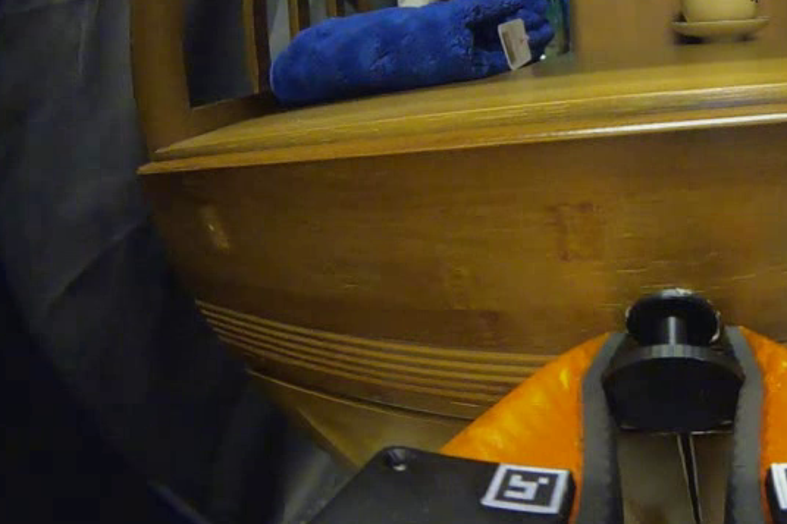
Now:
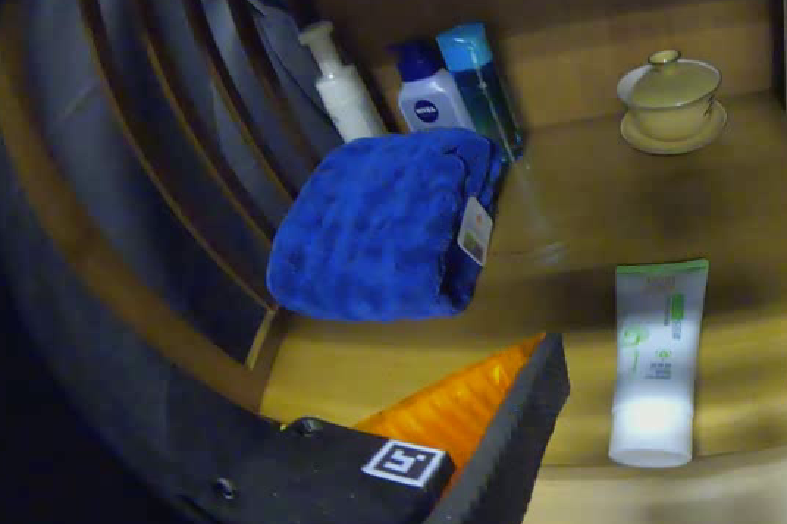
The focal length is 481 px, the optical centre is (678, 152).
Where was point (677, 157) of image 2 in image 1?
[723, 43]
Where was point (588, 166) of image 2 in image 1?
[633, 51]
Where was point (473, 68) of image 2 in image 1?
out of view
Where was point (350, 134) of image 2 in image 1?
[410, 16]
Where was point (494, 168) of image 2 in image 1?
[542, 31]
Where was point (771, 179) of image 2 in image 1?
out of view
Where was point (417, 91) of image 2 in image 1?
out of view
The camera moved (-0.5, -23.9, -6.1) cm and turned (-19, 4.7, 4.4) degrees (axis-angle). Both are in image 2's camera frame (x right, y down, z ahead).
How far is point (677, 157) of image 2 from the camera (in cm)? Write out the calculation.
Match in image 1: (723, 43)
Lens distortion: too large to triangulate
Depth ≈ 41.1 cm
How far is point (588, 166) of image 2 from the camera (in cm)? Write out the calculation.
Match in image 1: (633, 51)
Lens distortion: too large to triangulate
Depth ≈ 41.4 cm
